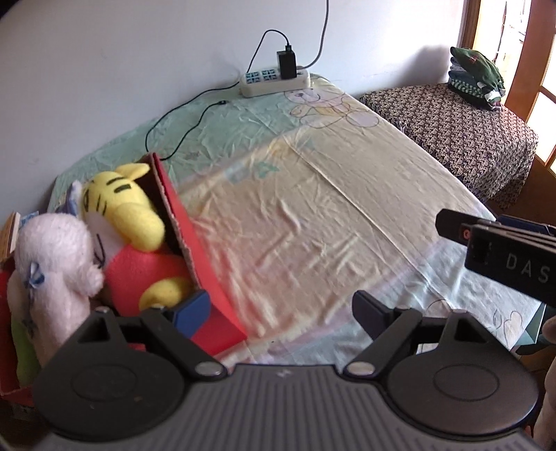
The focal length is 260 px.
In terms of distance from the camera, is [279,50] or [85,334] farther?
[279,50]

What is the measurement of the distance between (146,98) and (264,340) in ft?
2.00

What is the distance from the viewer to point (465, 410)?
0.04 m

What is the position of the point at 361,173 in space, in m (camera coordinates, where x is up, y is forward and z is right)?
(0.089, 0.386, 0.117)

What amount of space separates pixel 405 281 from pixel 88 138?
74.2 cm

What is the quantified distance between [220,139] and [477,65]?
1022 millimetres

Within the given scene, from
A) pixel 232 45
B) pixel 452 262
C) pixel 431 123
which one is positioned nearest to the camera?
pixel 452 262

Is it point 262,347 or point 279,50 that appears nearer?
point 262,347

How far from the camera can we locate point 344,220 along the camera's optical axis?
0.34 meters

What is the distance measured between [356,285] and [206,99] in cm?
56.7

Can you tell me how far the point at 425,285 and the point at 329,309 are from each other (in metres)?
0.12

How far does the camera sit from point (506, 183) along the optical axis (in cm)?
75.8

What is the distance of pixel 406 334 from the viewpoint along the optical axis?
75mm

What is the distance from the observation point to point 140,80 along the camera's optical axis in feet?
1.55

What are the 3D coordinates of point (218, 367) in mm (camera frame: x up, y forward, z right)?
(-36, 60, -18)

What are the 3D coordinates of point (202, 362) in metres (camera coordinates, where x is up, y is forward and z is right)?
(-0.036, 0.062, -0.023)

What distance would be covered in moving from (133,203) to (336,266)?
227mm

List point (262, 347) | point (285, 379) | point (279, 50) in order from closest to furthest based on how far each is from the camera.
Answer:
point (285, 379)
point (262, 347)
point (279, 50)

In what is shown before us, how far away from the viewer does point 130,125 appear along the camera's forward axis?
1.773 feet

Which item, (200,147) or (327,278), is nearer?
(327,278)

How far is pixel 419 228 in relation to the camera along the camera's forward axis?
32.1 centimetres

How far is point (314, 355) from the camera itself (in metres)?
0.24

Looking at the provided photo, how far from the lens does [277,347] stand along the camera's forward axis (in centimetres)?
25.3
